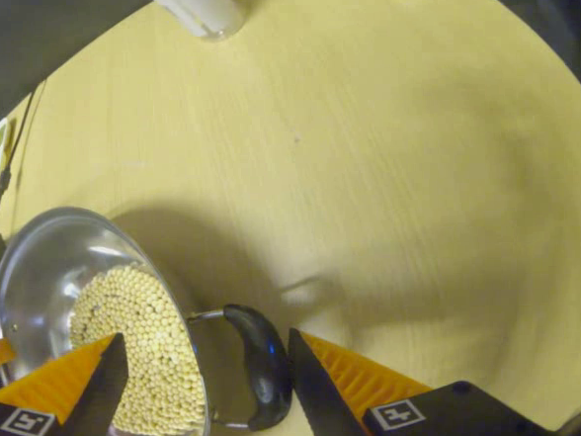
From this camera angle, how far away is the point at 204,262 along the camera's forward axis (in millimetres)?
231

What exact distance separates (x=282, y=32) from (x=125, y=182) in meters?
0.228

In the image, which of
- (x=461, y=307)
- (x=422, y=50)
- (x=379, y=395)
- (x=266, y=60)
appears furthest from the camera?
(x=266, y=60)

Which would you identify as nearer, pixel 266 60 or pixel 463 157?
pixel 463 157

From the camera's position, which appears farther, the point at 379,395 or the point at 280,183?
the point at 280,183

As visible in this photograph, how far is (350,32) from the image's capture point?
0.766ft

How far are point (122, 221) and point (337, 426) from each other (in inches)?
10.43

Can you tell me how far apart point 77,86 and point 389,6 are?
435 mm

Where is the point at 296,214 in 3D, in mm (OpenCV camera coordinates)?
(5, -3, 217)

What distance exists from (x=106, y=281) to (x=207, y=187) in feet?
0.457

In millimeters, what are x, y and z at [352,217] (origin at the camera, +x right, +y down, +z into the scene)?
(41, -1, 206)

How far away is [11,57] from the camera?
315 mm

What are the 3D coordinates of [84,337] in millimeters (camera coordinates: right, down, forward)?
(-194, 140, 244)

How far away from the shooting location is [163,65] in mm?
296

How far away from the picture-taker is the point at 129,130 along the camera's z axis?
29.0cm

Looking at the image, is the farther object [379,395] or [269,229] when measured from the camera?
[269,229]

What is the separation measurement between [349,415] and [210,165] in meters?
0.221

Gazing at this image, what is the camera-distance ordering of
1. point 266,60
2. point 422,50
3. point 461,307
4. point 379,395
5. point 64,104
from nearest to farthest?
point 379,395 → point 461,307 → point 422,50 → point 266,60 → point 64,104

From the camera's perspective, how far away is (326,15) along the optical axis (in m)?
0.245

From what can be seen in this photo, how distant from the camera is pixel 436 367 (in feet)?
0.548

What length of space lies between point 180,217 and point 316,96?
15.5 cm

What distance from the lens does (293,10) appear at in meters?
0.258

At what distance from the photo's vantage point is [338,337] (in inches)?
7.51
